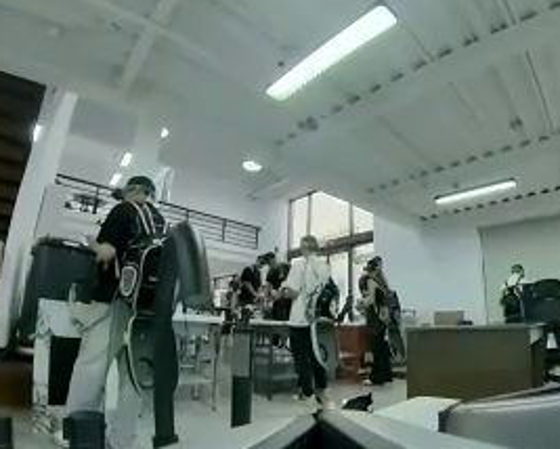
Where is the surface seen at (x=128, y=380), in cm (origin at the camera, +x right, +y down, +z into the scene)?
(-81.4, 80.3, 150.2)

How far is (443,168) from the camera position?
4.00 meters

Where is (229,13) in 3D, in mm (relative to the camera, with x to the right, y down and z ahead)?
(-405, -1569, 2165)

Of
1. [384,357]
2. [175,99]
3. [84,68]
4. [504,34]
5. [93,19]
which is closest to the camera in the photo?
[504,34]

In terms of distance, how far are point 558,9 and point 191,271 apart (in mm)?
2822

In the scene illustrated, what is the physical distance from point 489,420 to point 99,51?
334.9 cm

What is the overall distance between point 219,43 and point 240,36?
0.19 m

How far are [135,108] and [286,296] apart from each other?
2.29 metres

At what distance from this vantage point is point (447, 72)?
2.20 meters

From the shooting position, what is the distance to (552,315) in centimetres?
230.7

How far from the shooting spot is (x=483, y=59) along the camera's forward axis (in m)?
1.98

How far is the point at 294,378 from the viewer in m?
3.12

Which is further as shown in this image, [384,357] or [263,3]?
[384,357]

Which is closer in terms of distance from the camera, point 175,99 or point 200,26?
point 200,26

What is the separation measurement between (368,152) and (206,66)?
2.14m

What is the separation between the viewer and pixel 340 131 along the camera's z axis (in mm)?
3106

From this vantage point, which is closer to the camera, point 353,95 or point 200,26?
point 200,26

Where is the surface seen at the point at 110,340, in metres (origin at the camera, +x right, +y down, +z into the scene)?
(-0.906, 0.594, 1.532)

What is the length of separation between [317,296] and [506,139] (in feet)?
9.45

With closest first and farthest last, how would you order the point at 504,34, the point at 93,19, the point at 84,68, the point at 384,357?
the point at 504,34 → the point at 93,19 → the point at 84,68 → the point at 384,357

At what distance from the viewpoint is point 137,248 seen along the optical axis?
1573 mm

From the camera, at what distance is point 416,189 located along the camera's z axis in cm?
434.7

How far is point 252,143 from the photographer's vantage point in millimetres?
3752
